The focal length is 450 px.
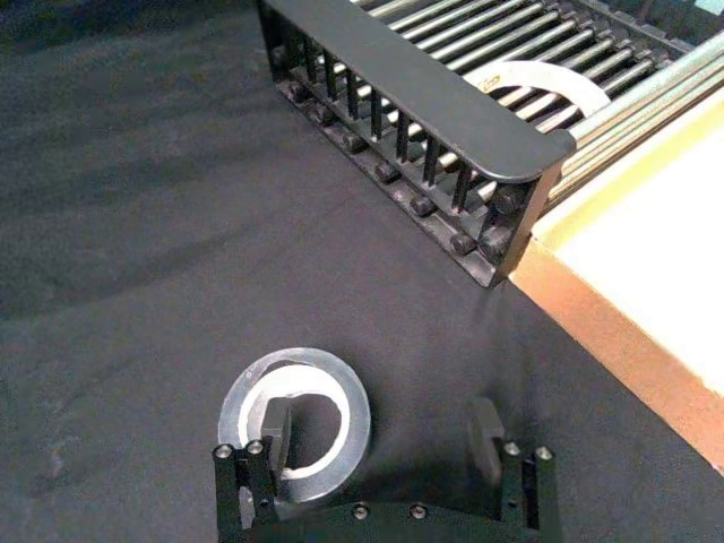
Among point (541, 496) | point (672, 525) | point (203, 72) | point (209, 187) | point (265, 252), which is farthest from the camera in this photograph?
point (203, 72)

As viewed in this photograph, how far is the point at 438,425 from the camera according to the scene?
7.53 inches

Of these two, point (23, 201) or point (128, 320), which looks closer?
point (128, 320)

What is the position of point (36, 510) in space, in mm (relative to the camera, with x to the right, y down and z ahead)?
(-134, 95, 180)

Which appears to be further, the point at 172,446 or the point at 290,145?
the point at 290,145

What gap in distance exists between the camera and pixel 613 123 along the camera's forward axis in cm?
18.3

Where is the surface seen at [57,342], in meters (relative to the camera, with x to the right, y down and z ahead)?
(-0.154, 0.032, 0.220)

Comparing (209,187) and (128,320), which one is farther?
(209,187)

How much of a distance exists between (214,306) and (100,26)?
1.021ft

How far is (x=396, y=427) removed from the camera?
19.2 centimetres

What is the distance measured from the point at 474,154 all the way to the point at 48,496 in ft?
0.716

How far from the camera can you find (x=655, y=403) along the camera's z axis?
7.37 inches

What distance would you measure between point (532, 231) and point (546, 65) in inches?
5.88

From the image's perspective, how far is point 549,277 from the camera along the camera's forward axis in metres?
0.202

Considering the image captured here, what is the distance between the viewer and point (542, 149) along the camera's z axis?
15.5 cm

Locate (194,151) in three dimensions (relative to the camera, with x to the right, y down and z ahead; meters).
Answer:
(-0.112, -0.083, 0.290)

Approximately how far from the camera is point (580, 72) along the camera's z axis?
308mm

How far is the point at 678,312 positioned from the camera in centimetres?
21.3

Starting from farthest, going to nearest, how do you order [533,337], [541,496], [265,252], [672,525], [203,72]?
[203,72], [265,252], [533,337], [672,525], [541,496]

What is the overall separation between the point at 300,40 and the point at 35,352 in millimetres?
235

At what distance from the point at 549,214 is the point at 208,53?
29.4 centimetres

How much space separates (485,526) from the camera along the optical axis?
117mm

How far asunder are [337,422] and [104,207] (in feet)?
0.638
